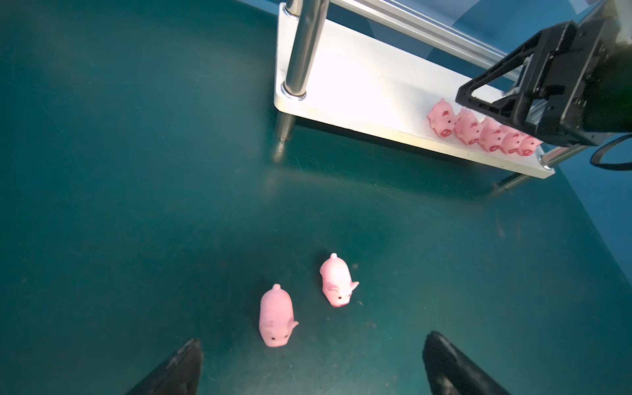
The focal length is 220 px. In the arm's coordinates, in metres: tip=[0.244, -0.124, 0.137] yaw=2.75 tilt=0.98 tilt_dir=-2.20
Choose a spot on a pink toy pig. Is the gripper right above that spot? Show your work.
Pink toy pig: at (277, 323)
Going straight down, the gripper lands at: (265, 343)
Offset right in the picture ≈ 0.007 m
Offset up in the picture ≈ 0.014 m
Picture right, in the arm's axes = (cos(yaw), sin(yaw)) = (cos(2.75), sin(2.75)) = (-0.924, 0.382)
Picture up, in the arm's axes = (-sin(yaw), cos(yaw)) = (-0.382, -0.924)
Move = offset right × picture right + offset up × picture up = 0.007 × (-0.924, 0.382) + 0.014 × (-0.382, -0.924) = (-0.012, -0.010) m
New position = tip + move = (0.244, -0.124) + (-0.012, -0.010) = (0.232, -0.134) m
Length of the move = √((-0.012)² + (-0.010)²) = 0.016 m
Lined up (within 0.02 m)? 0.016 < 0.02, so yes
